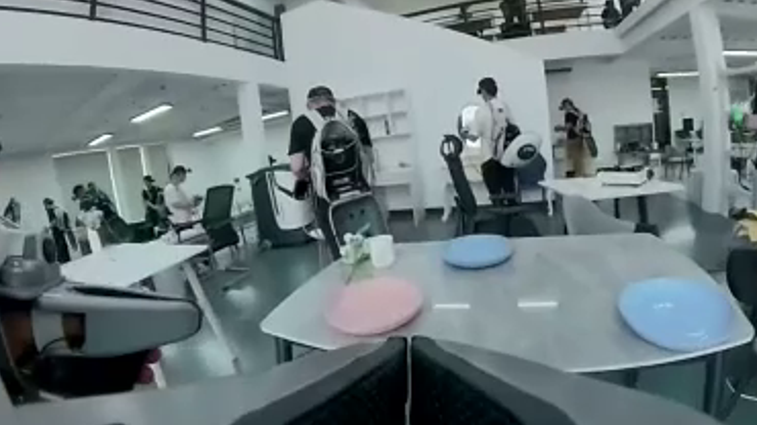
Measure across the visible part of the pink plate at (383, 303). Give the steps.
Actual size ≈ 26.1 cm
Edge pixels: (326, 316), (422, 297)
Size in the image = sqrt((422 - 326)^2 + (316 - 297)^2) = 98 px
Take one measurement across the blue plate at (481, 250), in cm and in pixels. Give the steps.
Actual size ≈ 22.3 cm
Edge pixels: (444, 252), (510, 252)
Size in the image = 510 - 444 = 66 px
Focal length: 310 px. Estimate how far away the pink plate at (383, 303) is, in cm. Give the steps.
Distance = focal length * actual size / size in the image = 310 * 26.1 / 98 = 82.6 cm
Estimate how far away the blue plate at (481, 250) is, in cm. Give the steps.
Distance = focal length * actual size / size in the image = 310 * 22.3 / 66 = 104.7 cm
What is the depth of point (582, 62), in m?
5.546
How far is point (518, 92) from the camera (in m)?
3.972
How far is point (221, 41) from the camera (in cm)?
381.0
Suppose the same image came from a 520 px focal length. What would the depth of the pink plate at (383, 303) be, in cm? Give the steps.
Distance = focal length * actual size / size in the image = 520 * 26.1 / 98 = 138.5 cm
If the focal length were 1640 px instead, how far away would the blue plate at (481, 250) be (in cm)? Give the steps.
Distance = focal length * actual size / size in the image = 1640 * 22.3 / 66 = 554.1 cm
